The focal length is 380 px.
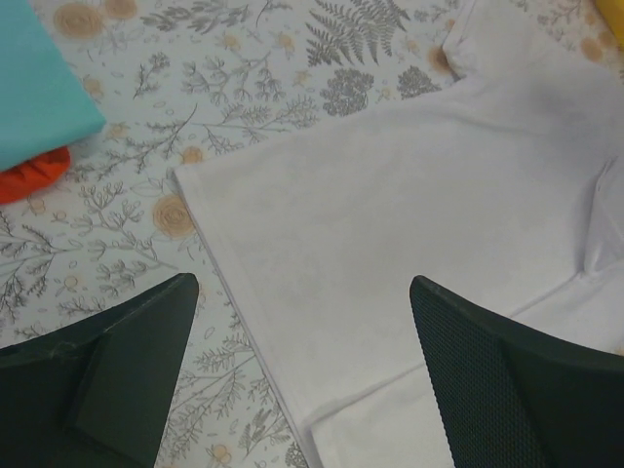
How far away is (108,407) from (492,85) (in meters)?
0.525

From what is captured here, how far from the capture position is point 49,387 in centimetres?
6.5

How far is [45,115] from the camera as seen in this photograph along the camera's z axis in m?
0.280

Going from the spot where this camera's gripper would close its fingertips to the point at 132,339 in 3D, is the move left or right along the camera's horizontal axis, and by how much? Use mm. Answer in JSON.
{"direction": "left", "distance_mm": 42}

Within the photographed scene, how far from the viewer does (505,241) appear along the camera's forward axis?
0.421m

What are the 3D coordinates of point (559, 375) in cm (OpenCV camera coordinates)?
(4.1, 2.2, 6.1)

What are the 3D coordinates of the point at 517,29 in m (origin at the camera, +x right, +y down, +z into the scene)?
(0.284, -0.277, 0.504)

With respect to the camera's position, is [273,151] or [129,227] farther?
[273,151]

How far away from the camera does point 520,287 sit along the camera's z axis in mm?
413

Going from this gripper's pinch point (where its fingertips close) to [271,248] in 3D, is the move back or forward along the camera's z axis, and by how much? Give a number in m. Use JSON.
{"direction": "forward", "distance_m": 0.199}

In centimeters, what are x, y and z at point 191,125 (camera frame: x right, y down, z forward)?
(-10.4, -10.4, 35.3)

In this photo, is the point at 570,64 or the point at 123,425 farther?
the point at 570,64

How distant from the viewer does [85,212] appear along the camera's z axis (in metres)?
0.312

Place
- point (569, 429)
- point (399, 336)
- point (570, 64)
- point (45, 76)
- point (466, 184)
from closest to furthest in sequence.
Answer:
point (569, 429), point (45, 76), point (399, 336), point (466, 184), point (570, 64)

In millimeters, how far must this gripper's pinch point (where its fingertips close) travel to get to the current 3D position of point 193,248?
203

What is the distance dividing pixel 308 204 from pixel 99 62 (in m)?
0.229

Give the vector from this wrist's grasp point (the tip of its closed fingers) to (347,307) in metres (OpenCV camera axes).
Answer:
(0.041, 0.047, 0.206)

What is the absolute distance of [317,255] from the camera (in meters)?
0.358

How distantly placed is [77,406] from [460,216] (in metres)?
0.404

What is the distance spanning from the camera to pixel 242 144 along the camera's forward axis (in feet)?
1.190

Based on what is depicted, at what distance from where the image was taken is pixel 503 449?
79 mm

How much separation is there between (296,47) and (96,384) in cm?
40.0

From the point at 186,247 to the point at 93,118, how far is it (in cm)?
12.3

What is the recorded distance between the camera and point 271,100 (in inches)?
14.99

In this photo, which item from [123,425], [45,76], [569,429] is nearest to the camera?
[569,429]

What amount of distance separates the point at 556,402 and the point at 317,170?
13.00 inches

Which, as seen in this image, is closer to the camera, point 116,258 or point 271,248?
point 116,258
